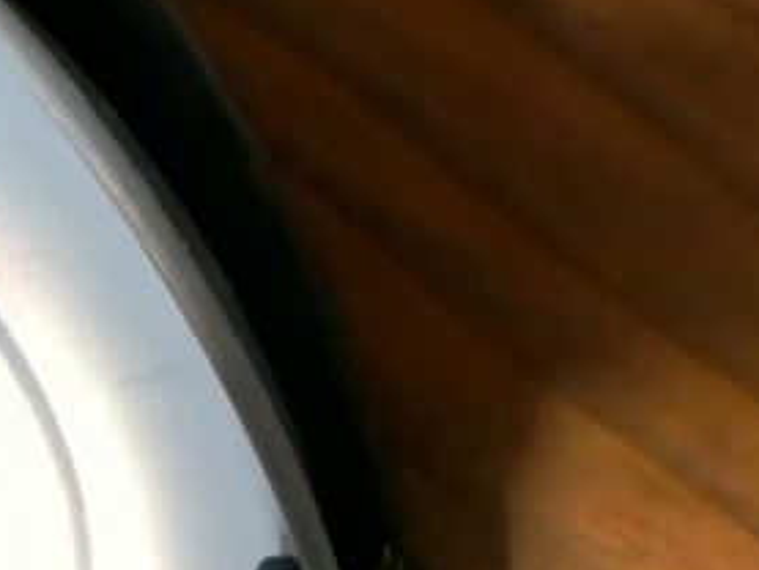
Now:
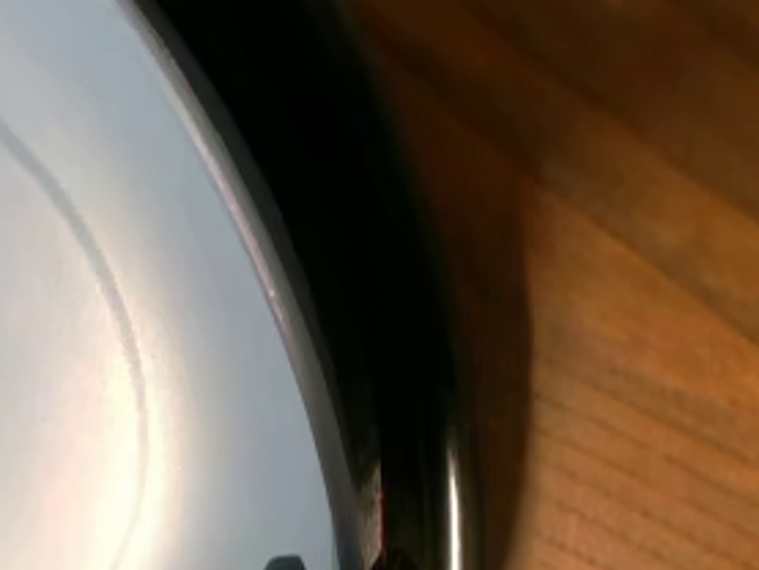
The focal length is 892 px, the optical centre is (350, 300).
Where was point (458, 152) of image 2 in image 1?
[425, 328]
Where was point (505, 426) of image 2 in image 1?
out of view
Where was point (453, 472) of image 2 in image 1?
out of view
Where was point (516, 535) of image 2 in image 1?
out of view
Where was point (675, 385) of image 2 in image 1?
out of view
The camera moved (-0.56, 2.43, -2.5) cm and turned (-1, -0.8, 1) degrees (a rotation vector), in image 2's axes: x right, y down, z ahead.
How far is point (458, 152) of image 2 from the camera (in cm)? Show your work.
In image 1: (425, 328)
Lens distortion: small
With the camera's turn undone = (425, 328) rotated by (1, 0.8, -1) degrees = (438, 311)
Disparity in y = 311 - 152 = 159 px
Pixels from centre = 311 - 300 = 11 px
Depth = (focal length × move down - pixels from centre × move ahead) / disparity = (892 × 2.43 - 11 × (-2.5)) / 159 = (2167.56 - (-27.5)) / 159 = 2195.06 / 159 = 13.8 cm
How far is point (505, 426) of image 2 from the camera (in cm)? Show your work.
In image 1: out of view, so can't triangulate
Depth by eye ≈ 15.1 cm
